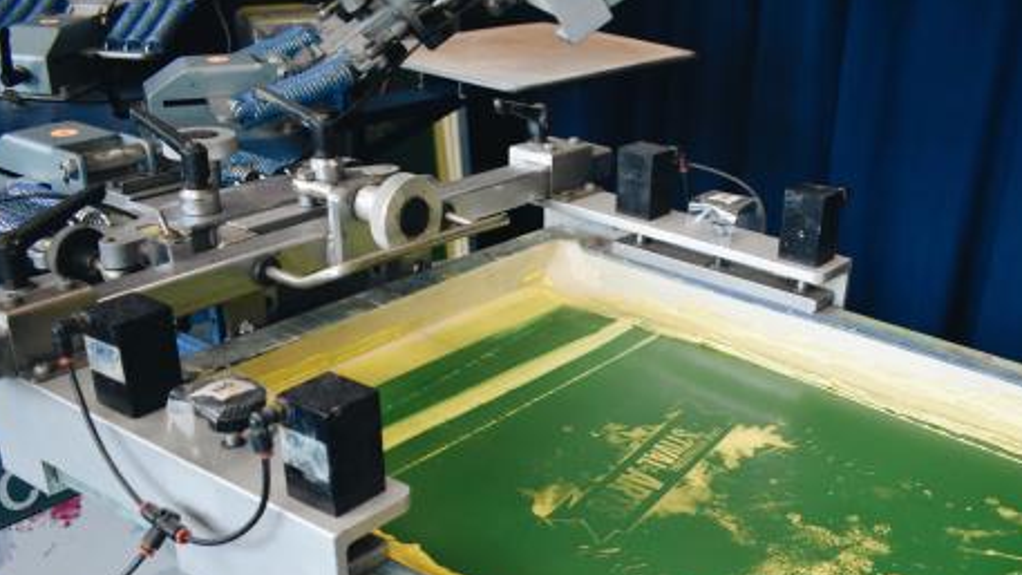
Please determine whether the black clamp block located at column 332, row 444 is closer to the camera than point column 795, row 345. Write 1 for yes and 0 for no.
1
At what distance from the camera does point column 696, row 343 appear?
Looks like 139.2 centimetres.
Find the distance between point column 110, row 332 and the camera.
Roughly 101.7 centimetres from the viewpoint.
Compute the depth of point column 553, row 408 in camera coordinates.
The depth is 127.9 centimetres.
